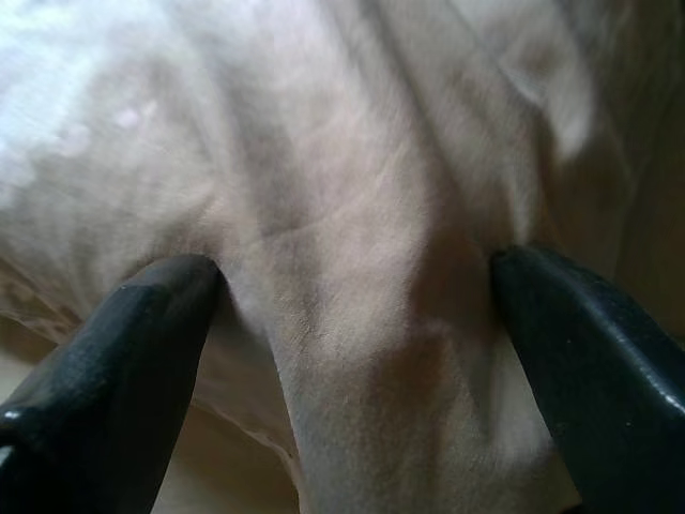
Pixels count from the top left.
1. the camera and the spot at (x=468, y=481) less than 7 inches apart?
Yes.
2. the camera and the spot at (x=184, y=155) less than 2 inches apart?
No.
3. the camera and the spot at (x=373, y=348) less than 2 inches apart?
No.
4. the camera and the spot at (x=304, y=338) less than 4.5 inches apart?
Yes.
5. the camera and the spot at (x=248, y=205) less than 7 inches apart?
Yes.
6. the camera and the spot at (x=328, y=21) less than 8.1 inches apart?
Yes.
